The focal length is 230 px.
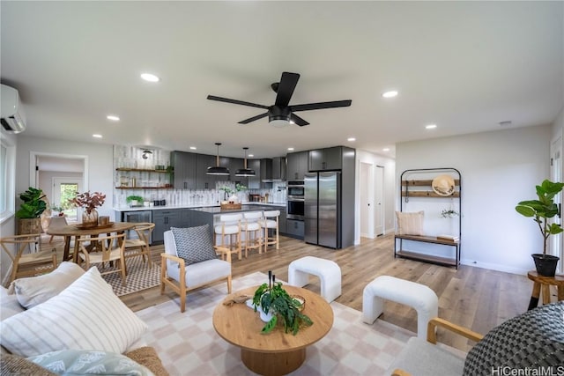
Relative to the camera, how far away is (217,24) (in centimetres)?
150

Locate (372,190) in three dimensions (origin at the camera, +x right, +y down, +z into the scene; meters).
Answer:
(2.64, 0.08, 6.86)

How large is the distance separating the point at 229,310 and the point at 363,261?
3.30 m

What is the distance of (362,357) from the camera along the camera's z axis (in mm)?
1988

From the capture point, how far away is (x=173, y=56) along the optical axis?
1874 millimetres

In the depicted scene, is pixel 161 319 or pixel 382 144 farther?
pixel 382 144

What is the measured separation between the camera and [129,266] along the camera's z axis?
4.20 metres

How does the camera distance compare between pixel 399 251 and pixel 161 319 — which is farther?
pixel 399 251

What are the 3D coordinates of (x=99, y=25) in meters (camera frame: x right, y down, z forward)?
(-1.18, -1.05, 1.52)

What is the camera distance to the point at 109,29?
1553 millimetres

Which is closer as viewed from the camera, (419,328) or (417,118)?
(419,328)

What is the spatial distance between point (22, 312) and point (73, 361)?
0.61 m

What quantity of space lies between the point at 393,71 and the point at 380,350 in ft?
8.12

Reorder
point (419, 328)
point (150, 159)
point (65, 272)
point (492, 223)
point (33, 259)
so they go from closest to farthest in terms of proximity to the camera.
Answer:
point (65, 272) → point (419, 328) → point (33, 259) → point (492, 223) → point (150, 159)

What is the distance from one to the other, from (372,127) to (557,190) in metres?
2.29

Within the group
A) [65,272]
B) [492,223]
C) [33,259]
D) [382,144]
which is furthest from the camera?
[382,144]

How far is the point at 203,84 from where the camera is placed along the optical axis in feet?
7.72

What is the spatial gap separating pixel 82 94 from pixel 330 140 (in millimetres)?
4065

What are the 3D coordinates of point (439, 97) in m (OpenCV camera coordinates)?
(1.77, -1.02, 2.63)

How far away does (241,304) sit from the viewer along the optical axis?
209 centimetres

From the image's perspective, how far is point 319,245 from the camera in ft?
19.4

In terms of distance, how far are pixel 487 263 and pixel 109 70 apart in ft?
20.4

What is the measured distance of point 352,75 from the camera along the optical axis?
7.04 feet
